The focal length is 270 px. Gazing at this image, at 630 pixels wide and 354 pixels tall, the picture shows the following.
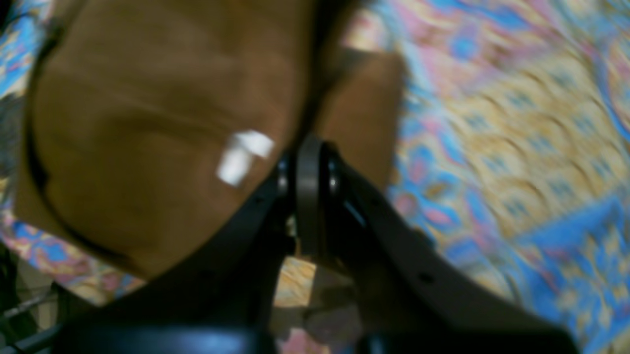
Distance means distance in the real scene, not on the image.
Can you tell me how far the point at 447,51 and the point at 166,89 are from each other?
17.6cm

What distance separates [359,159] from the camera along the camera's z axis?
15.7 cm

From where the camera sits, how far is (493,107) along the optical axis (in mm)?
168

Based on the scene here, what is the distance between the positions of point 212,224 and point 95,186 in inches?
3.19

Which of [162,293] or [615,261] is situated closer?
[162,293]

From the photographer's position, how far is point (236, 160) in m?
0.164

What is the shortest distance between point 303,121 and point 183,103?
0.073m

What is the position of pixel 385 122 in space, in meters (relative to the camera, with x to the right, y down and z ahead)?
(0.043, -0.033, 0.162)

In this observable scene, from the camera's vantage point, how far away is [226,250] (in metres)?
0.065

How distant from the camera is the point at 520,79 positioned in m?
0.167

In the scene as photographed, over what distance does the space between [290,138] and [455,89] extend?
110 millimetres

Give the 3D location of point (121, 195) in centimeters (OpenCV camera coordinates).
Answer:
(-12.2, 1.2, 17.0)

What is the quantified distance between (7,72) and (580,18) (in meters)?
0.391

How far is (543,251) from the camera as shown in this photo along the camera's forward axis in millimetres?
164

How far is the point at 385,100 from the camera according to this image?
164mm

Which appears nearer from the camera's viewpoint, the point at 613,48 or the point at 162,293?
the point at 162,293

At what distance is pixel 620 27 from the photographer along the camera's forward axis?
0.532 ft

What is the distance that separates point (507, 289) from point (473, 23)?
169 mm

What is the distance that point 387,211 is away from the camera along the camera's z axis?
0.256 ft

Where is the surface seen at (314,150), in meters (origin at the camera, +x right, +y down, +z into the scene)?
(0.000, -0.010, 0.099)

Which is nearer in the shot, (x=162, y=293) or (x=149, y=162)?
(x=162, y=293)
